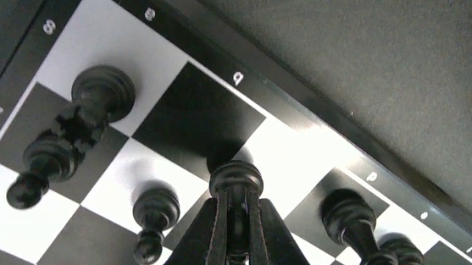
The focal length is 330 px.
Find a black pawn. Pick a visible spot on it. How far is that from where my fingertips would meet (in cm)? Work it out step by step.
Where the fingertips would meet: at (239, 214), depth ≈ 9.6 cm
Black pawn: at (156, 210), depth ≈ 10.7 cm
Ahead = object depth - fingertip depth = 10.7 - 9.6 = 1.1 cm
Right of the fingertips ≈ -2.7 cm
Down from the fingertips ≈ 0.3 cm
Distance = sqrt(ahead^2 + right^2 + down^2) = sqrt(1.1^2 + (-2.7)^2 + 0.3^2) = 2.9 cm
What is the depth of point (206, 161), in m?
0.11
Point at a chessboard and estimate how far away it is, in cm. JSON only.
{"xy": [205, 110], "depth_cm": 10.5}
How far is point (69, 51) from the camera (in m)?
0.09
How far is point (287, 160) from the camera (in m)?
0.12
